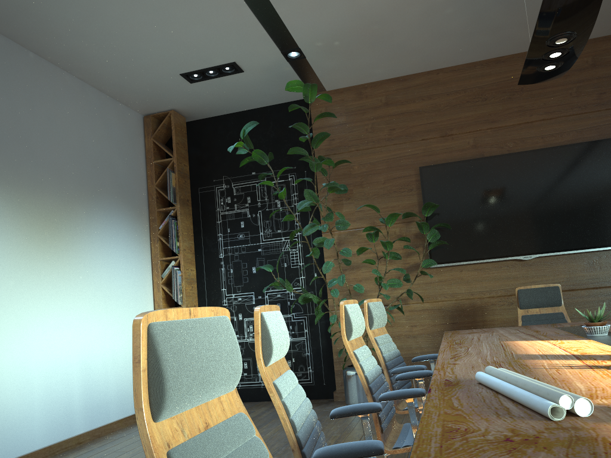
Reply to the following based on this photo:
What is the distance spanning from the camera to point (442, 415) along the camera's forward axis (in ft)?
4.41

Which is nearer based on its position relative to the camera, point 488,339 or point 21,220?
point 488,339

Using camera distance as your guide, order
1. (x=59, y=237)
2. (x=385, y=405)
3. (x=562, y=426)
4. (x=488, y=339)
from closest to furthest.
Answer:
1. (x=562, y=426)
2. (x=385, y=405)
3. (x=488, y=339)
4. (x=59, y=237)

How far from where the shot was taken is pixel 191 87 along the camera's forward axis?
6.04 meters

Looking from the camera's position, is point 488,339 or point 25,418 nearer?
point 488,339

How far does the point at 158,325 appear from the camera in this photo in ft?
3.33

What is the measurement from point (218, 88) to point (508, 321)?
13.7 ft

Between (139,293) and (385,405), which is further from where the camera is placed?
(139,293)

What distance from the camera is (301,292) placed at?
6478 mm

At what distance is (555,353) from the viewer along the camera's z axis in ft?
7.86

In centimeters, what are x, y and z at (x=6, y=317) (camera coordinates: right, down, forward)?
(-246, 53, 435)

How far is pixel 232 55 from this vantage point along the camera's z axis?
5388 mm

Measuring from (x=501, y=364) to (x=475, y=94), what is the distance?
4.57 meters

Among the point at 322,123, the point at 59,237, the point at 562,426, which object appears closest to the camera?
the point at 562,426

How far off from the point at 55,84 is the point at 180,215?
1.97 meters

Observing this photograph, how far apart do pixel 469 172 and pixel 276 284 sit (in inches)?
98.1

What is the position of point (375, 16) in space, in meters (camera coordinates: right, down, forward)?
(0.65, -2.19, 4.89)

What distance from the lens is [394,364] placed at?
359cm

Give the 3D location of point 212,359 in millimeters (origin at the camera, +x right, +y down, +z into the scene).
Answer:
(-204, 232, 1157)

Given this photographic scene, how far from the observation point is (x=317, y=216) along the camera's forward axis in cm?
650

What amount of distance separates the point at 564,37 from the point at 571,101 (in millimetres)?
3006

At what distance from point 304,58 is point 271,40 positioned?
53 centimetres

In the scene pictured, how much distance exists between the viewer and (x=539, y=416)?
1.25 meters
